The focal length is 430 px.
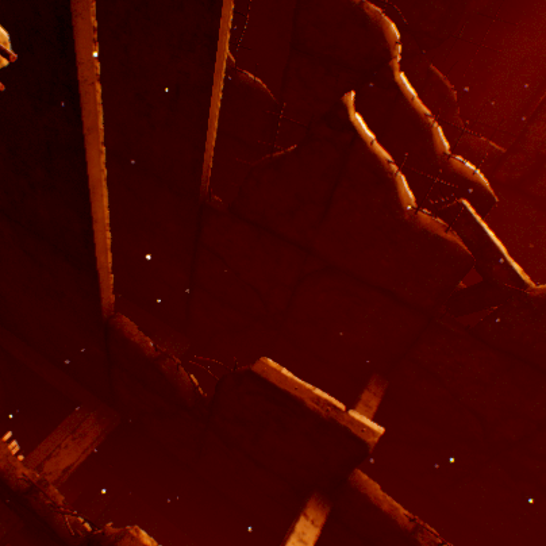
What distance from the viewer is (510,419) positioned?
8.57 m

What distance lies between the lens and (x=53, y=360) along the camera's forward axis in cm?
1053

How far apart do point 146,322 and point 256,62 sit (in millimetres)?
8453

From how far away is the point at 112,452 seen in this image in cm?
1226

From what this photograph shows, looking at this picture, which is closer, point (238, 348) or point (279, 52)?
point (238, 348)

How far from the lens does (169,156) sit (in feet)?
29.4

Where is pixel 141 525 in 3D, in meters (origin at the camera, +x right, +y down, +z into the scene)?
(-4.21, 8.03, 12.79)

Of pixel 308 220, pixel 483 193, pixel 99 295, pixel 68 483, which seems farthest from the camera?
pixel 68 483

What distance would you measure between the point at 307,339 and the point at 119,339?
14.1 feet

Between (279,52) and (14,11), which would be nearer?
(14,11)

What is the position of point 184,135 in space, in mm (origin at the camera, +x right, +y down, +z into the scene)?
(-1788, -2671, 8502)

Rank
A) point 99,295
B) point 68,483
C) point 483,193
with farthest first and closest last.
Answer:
point 68,483
point 483,193
point 99,295

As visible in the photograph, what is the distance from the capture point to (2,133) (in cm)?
623

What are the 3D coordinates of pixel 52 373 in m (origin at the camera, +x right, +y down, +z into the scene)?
(-5.82, 2.64, 10.47)

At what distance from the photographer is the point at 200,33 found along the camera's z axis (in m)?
7.25

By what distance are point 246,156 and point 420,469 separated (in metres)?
8.91

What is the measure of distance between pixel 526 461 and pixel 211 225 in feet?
25.7

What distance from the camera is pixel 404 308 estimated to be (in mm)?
8395

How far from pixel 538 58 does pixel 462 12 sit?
370 centimetres

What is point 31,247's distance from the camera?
25.4ft

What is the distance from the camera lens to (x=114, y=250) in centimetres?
1177

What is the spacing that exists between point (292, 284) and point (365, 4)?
5260 millimetres

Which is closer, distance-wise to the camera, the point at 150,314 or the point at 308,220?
the point at 308,220
